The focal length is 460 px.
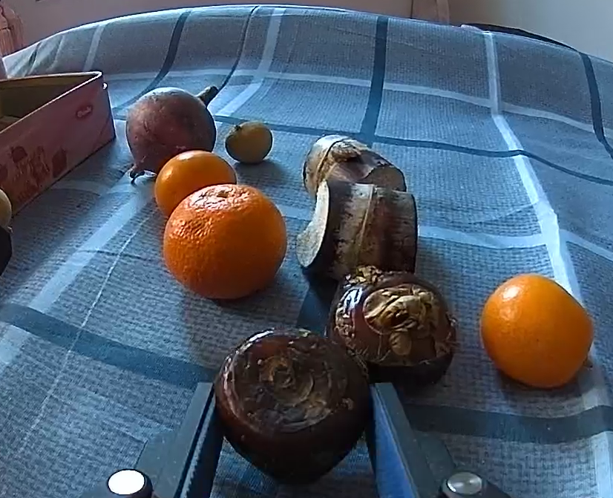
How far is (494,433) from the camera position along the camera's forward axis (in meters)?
0.12

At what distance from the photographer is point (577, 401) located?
12.7 centimetres

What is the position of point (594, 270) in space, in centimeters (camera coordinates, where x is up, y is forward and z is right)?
(-0.8, 17.9, 13.2)

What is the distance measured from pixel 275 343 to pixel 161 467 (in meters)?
0.04

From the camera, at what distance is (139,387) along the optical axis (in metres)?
0.14

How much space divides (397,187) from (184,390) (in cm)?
12.4

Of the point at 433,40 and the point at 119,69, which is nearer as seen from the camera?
the point at 433,40

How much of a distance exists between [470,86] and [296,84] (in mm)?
152

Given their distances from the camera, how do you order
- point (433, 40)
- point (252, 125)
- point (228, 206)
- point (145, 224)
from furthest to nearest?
point (433, 40) > point (252, 125) > point (145, 224) > point (228, 206)

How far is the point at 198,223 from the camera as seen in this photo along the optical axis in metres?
0.16

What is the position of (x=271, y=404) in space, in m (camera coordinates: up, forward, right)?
(-0.036, 0.101, -0.008)

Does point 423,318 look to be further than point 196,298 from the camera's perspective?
No

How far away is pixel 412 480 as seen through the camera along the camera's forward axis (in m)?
0.08

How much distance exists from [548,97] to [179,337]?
1.215 ft

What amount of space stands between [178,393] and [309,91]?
296 millimetres

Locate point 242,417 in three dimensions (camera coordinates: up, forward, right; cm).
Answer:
(-3.9, 9.9, -1.5)

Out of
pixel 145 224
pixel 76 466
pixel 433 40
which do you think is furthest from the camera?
pixel 433 40

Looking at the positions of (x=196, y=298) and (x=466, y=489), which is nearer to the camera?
(x=466, y=489)

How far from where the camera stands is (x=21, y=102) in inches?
12.46

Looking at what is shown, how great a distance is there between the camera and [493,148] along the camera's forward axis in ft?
0.94

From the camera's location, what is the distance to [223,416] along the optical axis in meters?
0.10

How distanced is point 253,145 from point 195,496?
8.18 inches

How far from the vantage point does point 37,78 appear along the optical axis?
296mm
